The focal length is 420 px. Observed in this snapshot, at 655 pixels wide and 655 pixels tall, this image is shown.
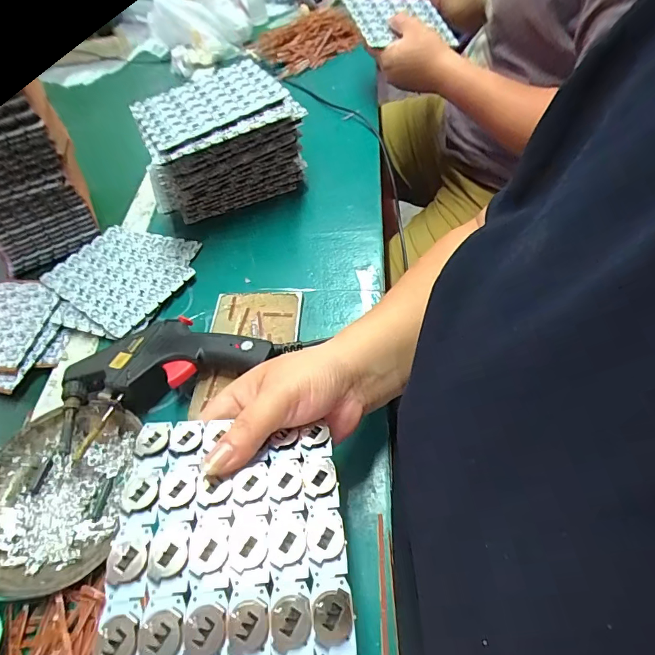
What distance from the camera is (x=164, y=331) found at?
394mm

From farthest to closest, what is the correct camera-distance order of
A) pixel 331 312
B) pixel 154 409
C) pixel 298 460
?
pixel 331 312 → pixel 154 409 → pixel 298 460

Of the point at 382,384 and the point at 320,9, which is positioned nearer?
the point at 382,384

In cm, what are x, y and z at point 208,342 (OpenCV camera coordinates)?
(-10.8, 1.4, 37.6)

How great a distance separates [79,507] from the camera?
13.11 inches

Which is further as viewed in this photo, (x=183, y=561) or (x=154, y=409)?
(x=154, y=409)

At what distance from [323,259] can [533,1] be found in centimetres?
40.2

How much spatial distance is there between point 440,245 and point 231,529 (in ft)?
0.925

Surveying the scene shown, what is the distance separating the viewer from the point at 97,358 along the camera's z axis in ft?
1.241

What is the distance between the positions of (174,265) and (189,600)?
14.53 inches

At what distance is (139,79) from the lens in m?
0.840

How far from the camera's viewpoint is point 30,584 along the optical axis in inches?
12.02

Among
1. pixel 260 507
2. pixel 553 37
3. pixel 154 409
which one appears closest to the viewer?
pixel 260 507

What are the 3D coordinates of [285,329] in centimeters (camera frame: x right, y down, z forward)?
(-4.2, 0.2, 40.9)

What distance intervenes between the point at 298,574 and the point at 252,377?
108 millimetres

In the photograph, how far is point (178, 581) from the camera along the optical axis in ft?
0.608

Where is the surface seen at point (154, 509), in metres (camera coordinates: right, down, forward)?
(-0.085, 0.089, 0.204)

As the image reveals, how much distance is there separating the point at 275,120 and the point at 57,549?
0.434 meters

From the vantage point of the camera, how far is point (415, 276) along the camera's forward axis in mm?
346

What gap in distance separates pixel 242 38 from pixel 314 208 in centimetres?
50.4

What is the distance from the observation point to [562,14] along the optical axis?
1.617 feet

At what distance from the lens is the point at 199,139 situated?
1.392 ft

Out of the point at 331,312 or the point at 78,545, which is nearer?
the point at 78,545
